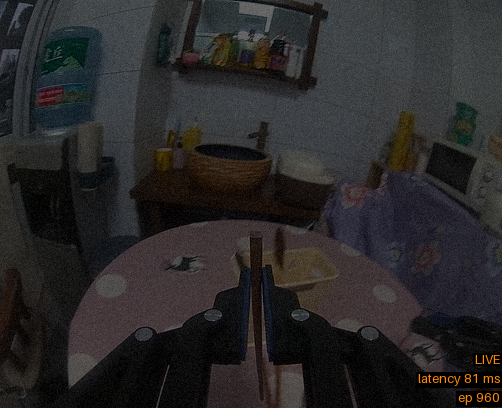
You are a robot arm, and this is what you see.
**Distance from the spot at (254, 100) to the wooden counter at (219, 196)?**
616 millimeters

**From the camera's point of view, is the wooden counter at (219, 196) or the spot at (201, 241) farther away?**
The wooden counter at (219, 196)

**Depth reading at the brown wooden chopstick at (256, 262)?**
118 millimeters

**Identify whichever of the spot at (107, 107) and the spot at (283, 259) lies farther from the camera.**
The spot at (107, 107)

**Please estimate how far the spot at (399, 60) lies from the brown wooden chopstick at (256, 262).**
1652 millimeters

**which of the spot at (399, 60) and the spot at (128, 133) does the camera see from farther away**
The spot at (399, 60)

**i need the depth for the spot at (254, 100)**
1134 millimeters

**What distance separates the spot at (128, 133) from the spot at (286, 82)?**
847 millimeters

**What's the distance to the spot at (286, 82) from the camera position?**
1096 millimeters

